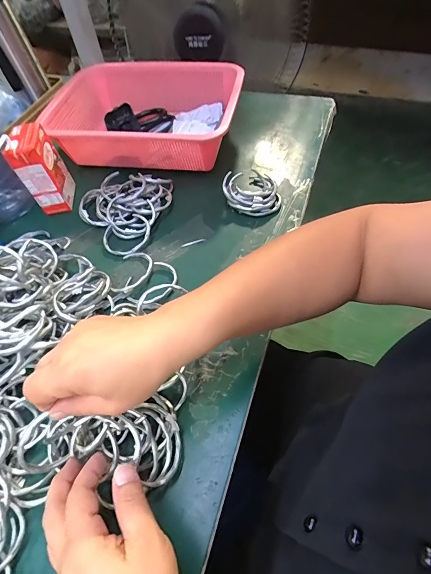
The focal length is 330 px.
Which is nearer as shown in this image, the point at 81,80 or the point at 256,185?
the point at 256,185

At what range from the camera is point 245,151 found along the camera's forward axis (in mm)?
553

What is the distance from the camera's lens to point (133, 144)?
481 mm

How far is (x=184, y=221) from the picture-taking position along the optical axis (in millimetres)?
480

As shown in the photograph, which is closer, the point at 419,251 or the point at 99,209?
the point at 419,251

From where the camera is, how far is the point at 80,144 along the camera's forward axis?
0.50 meters

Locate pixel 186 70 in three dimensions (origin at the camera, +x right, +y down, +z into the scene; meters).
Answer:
(-0.048, -0.365, 0.565)

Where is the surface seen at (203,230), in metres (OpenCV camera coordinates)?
(-0.017, -0.079, 0.466)

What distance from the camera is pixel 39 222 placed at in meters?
0.51

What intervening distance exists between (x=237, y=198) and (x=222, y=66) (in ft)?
0.80

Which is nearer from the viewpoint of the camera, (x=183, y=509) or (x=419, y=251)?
(x=419, y=251)

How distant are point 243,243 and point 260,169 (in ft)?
0.51

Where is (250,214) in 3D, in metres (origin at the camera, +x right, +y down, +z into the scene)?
(0.048, -0.101, 0.465)

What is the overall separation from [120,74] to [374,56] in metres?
1.61

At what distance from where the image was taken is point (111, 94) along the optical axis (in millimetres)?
617

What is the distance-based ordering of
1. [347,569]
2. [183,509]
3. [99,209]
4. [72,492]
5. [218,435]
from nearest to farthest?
[347,569] < [72,492] < [183,509] < [218,435] < [99,209]

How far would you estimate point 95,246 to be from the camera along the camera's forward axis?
18.31 inches

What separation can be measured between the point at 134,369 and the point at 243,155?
1.410ft

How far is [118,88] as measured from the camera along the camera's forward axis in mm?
612

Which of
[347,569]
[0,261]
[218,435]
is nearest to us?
[347,569]

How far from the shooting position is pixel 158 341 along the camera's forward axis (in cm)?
24.2

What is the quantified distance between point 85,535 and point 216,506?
0.11 m

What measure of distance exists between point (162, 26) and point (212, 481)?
702mm
